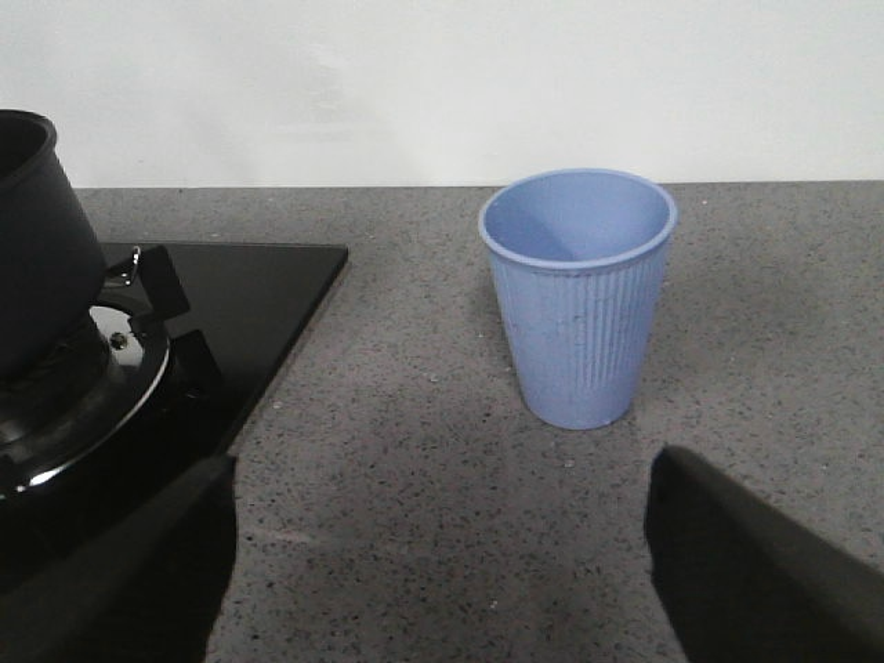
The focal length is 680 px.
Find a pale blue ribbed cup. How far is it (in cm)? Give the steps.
Position in the image: (575, 238)
Endpoints: (531, 410), (589, 169)
Size in pixels = sqrt((589 - 531)^2 + (410 - 169)^2) = 248 px
Actual size: about 12.0 cm
Depth = focal length * actual size / size in pixels = 680 * 12.0 / 248 = 32.9 cm
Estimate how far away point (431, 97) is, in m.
0.510
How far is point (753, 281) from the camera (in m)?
0.415
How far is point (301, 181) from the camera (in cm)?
58.4
